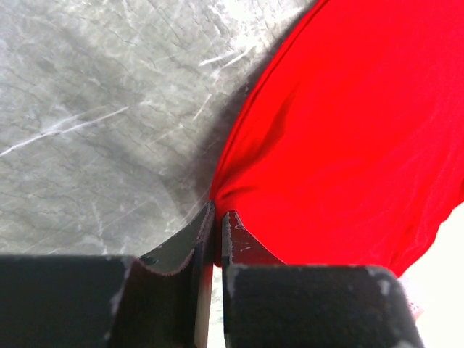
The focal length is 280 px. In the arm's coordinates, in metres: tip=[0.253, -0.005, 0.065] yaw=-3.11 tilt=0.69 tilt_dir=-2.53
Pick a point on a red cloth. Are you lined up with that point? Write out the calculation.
Red cloth: at (341, 170)
Spot straight below the gripper: (174, 166)
Offset right in the picture ≈ 0.179 m
Offset up in the picture ≈ -0.055 m
Picture right, in the arm's axes = (cos(yaw), sin(yaw)) = (cos(-3.11), sin(-3.11)) = (-1.000, -0.032)
Picture up, in the arm's axes = (-sin(yaw), cos(yaw)) = (0.032, -1.000)
Move = offset right × picture right + offset up × picture up = 0.179 × (-1.000, -0.032) + (-0.055) × (0.032, -1.000) = (-0.181, 0.049) m
New position = tip + move = (0.253, -0.005) + (-0.181, 0.049) = (0.072, 0.044) m
Length of the move = √((-0.181)² + 0.049²) = 0.188 m
Lined up (within 0.02 m)? 0.188 ≥ 0.02, so no
